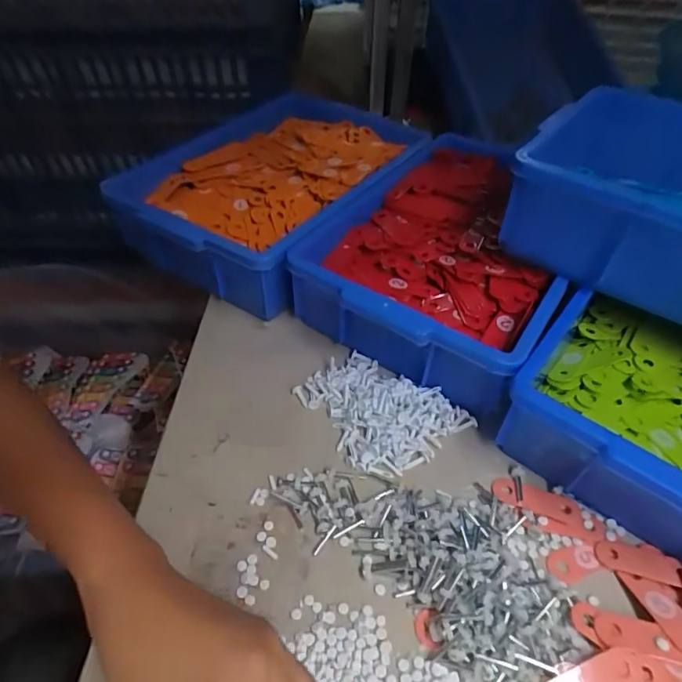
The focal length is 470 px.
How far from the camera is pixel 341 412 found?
17.66 inches

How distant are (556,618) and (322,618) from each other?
165 millimetres

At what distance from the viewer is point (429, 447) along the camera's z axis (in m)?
0.426

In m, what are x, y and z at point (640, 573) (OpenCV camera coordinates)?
(0.223, 0.173, 0.351)

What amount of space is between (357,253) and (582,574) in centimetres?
34.9

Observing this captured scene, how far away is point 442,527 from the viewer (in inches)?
14.63

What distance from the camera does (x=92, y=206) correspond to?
1056 millimetres

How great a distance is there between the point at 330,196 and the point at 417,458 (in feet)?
1.014

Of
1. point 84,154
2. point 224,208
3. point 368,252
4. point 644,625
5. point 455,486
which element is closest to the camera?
point 644,625

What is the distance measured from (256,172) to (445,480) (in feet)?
1.370

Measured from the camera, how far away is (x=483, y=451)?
1.393 ft

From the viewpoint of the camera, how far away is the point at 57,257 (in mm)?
1080

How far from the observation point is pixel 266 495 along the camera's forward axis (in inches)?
15.31

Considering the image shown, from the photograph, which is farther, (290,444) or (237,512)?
(290,444)

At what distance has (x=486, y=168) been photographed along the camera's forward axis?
55.7cm

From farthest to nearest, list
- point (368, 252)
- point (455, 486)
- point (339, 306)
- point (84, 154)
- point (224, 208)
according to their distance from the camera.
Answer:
point (84, 154), point (224, 208), point (368, 252), point (339, 306), point (455, 486)

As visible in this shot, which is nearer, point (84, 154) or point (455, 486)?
point (455, 486)

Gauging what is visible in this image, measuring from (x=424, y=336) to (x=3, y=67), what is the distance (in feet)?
3.023

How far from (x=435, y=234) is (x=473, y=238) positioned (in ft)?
0.132

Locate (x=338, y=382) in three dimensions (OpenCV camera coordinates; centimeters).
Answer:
(-0.3, 4.1, 46.0)

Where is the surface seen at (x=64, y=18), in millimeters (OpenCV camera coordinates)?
(-427, -498, 727)

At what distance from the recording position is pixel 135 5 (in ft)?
2.384

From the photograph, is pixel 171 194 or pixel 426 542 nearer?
pixel 426 542
